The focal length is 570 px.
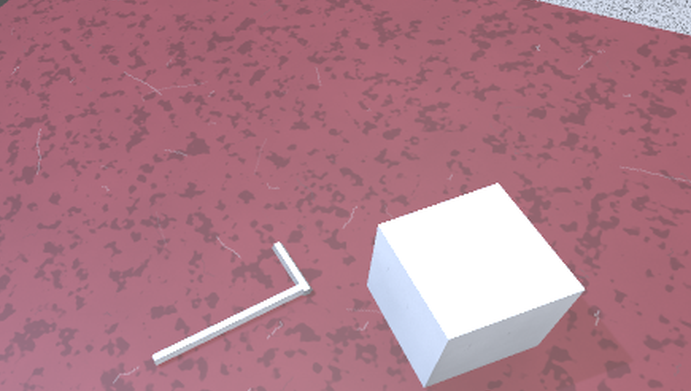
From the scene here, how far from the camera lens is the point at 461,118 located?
11.23 inches

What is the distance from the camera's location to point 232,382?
0.20m

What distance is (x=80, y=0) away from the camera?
338 millimetres

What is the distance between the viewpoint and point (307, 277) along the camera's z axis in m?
0.23

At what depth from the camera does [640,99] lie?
0.972 ft

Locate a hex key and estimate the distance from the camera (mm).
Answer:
[247, 313], 211 mm

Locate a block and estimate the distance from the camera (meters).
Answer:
(467,283), 0.181 meters

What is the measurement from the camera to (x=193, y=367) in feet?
0.66

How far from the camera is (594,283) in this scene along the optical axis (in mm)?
235

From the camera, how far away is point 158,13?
13.01 inches
